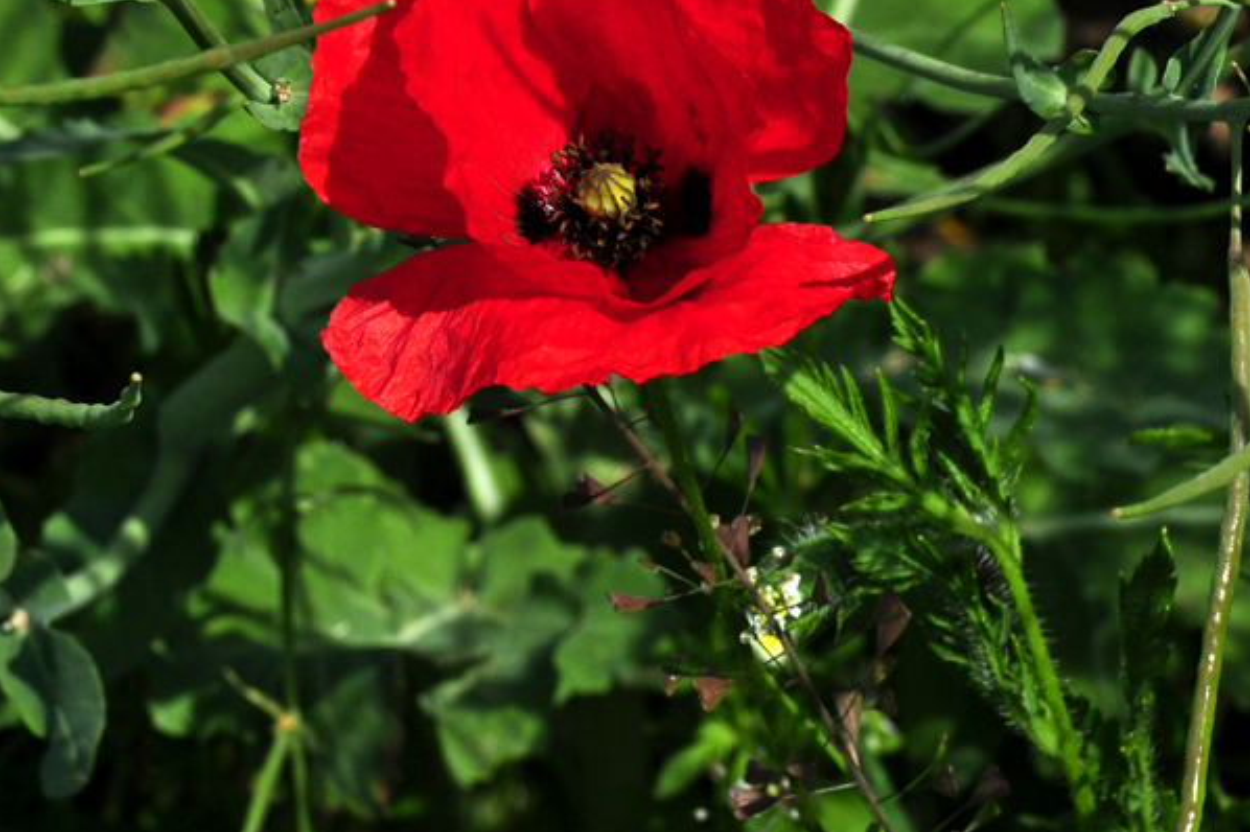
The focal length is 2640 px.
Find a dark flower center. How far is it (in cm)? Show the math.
Position in the image: (609, 201)
Edges: (517, 201), (707, 203)
Size in the image = sqrt((707 - 517)^2 + (203 - 201)^2) = 190 px
Actual size ≈ 2.3 cm
Distance = focal length * actual size / size in the image = 2640 * 2.3 / 190 = 32.0 cm
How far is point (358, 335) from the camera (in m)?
0.28
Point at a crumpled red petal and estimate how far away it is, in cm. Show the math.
Position in the image: (582, 339)
Edges: (329, 350), (893, 276)
Size in the image = sqrt((893 - 329)^2 + (350 - 276)^2) = 569 px
Actual size ≈ 5.9 cm
Distance = focal length * actual size / size in the image = 2640 * 5.9 / 569 = 27.4 cm
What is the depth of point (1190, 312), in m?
0.43
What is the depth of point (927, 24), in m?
0.47
